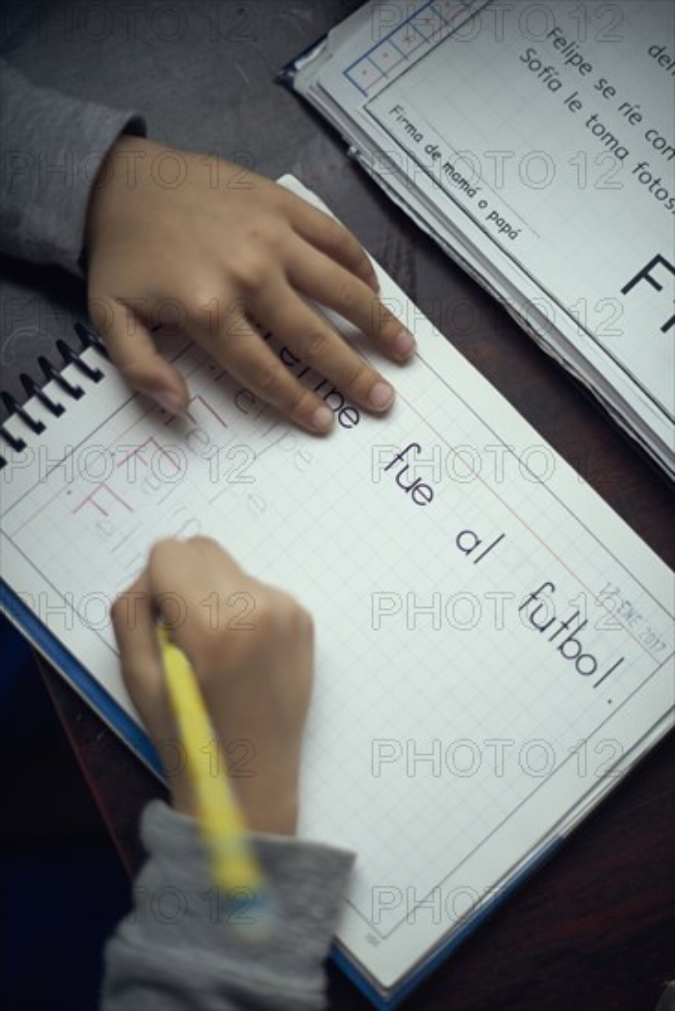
### How far away does point (188, 175) sit from the point where this was shot (millimeters)?
558

### distance camera the yellow pencil
Use millimeters.
532

### What's the depth to point (175, 219) (millimeters)?
553

### From where this photo was taken, how far away is point (547, 546) (millimeters)?
553

### Say the depth of point (477, 467). Use millimeters.
555

